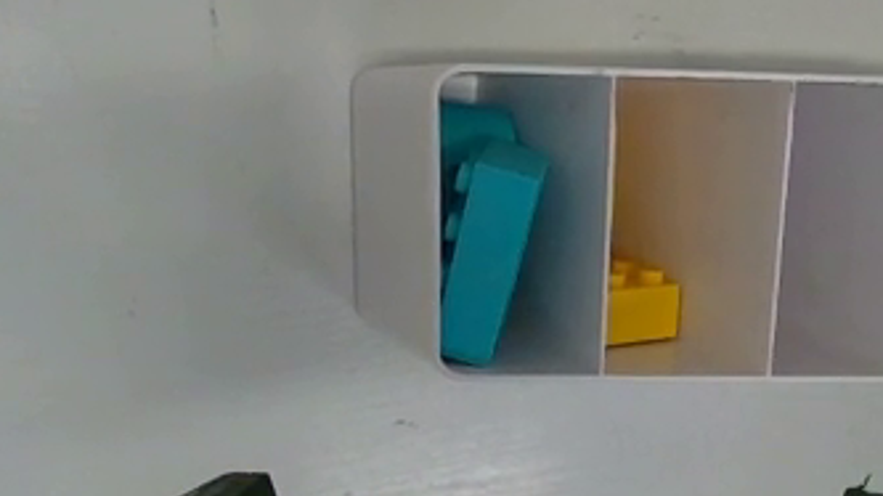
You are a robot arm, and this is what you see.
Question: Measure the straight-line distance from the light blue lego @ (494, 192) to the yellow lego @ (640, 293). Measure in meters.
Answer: 0.075 meters

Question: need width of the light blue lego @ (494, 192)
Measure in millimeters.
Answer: 24 millimeters

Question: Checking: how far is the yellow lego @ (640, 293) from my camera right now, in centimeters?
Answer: 35.9 centimeters

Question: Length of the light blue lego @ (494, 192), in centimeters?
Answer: 6.8 centimeters

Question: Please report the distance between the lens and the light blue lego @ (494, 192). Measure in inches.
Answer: 12.0 inches

